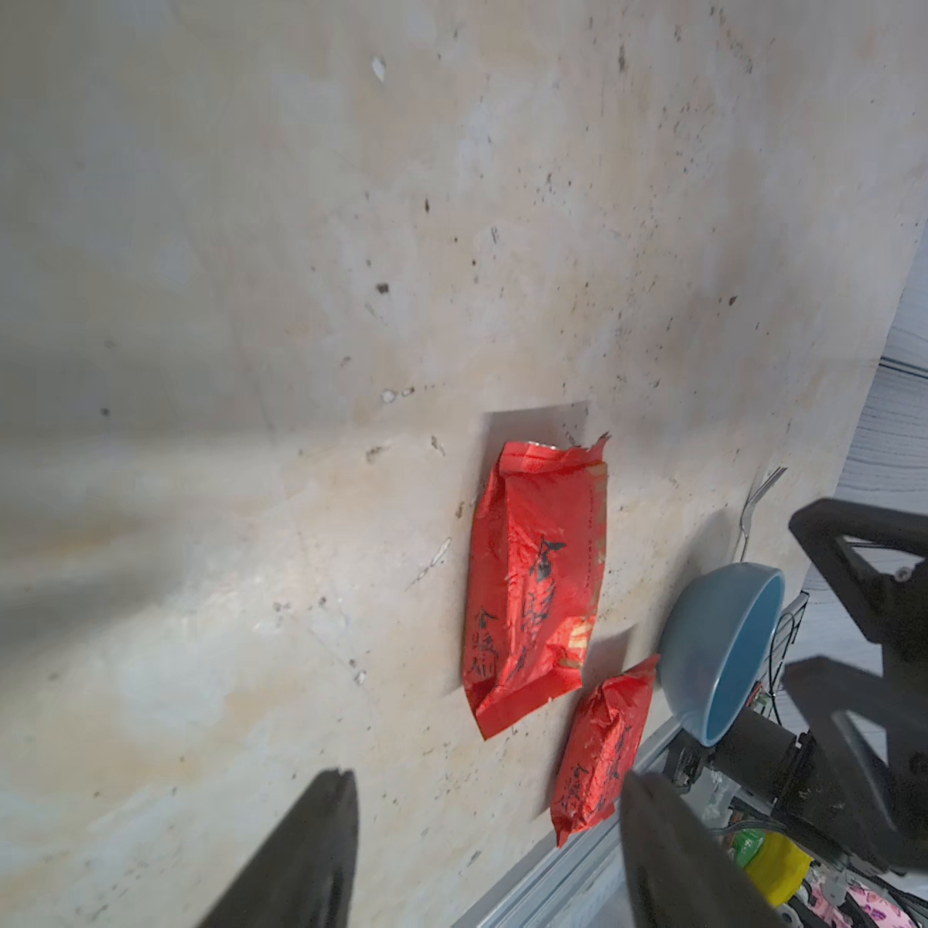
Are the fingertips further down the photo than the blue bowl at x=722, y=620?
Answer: Yes.
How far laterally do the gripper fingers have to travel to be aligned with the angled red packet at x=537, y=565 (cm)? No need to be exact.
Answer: It's 2 cm right.
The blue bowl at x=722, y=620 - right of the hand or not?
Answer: Yes
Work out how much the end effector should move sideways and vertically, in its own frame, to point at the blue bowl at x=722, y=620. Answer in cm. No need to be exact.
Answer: Shift 15 cm right and 11 cm down.
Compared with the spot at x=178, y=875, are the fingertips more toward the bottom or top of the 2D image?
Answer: The fingertips are closer to the top edge than the spot at x=178, y=875.
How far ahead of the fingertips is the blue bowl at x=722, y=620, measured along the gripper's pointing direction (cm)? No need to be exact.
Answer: 18 cm.
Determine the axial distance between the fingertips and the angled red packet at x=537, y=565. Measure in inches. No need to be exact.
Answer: 3 in ahead.
